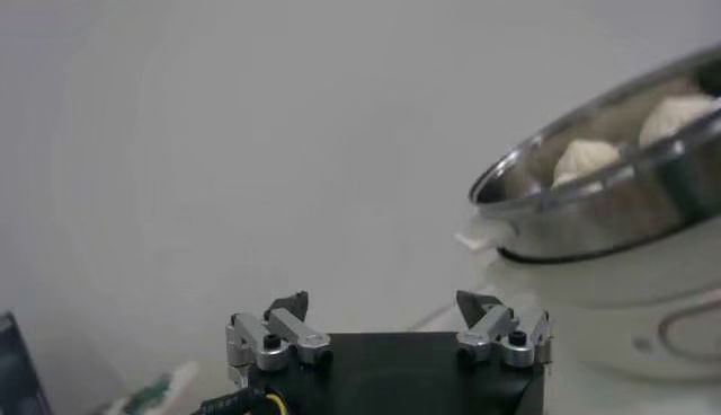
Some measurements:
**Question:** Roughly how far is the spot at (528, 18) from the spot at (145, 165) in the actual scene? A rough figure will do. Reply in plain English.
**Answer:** The distance separating the spot at (528, 18) and the spot at (145, 165) is roughly 75 cm.

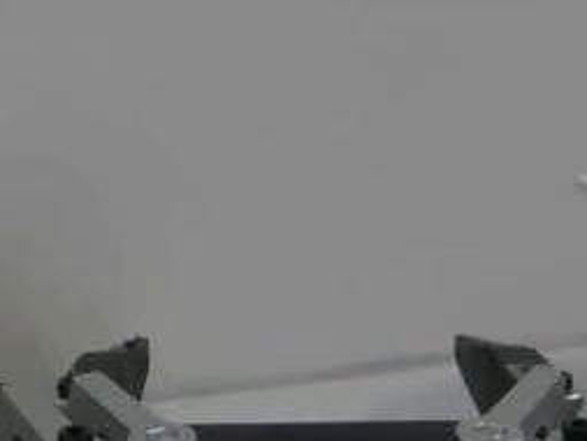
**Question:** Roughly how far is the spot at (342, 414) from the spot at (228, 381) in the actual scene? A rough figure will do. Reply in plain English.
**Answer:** The distance separating the spot at (342, 414) and the spot at (228, 381) is roughly 14 cm.

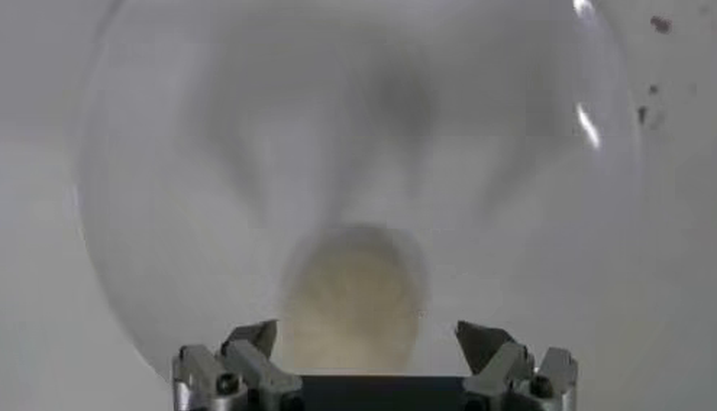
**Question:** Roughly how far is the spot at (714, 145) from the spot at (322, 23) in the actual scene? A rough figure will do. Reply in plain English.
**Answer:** The distance separating the spot at (714, 145) and the spot at (322, 23) is roughly 27 cm.

